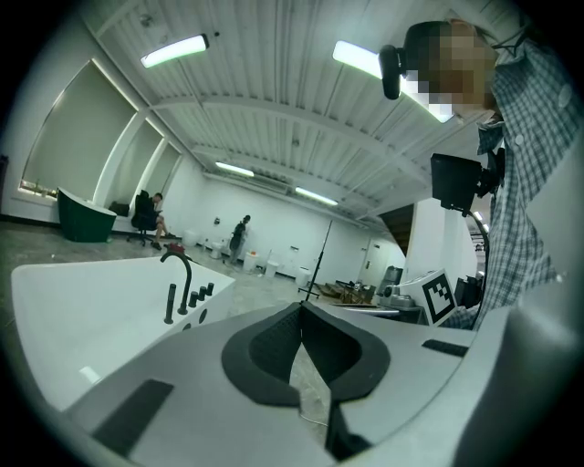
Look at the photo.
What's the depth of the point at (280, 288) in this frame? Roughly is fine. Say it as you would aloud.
Three hundred thirty-two centimetres

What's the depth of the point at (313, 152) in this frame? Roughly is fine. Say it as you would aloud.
Two hundred forty-six centimetres

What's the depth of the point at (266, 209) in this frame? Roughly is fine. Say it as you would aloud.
Four hundred sixty-two centimetres

